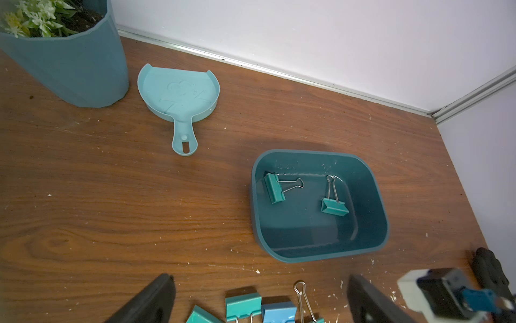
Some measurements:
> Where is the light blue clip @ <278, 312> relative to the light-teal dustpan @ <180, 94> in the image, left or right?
right
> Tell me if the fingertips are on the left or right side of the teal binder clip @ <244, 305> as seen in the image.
right
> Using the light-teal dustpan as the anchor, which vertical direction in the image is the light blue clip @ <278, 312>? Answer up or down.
down
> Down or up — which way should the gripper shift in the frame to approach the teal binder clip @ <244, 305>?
down
